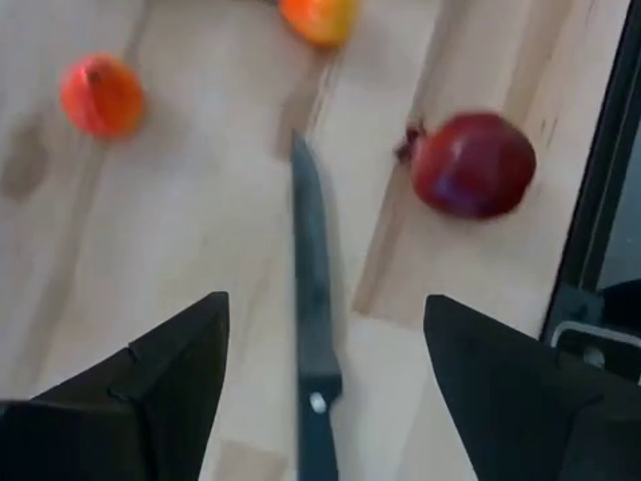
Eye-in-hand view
Input: To push the small orange fruit at x=102, y=88 away from the dark red fruit at x=473, y=159, should I put my hand on the right or left side of the small orange fruit at x=102, y=88, as seen from the camera? Answer in JSON.
Output: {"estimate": "right"}
Input: Is the small orange fruit at x=102, y=88 inside a full-height crop that spans from the image's left edge to the gripper? Answer in JSON.
Output: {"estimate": "yes"}
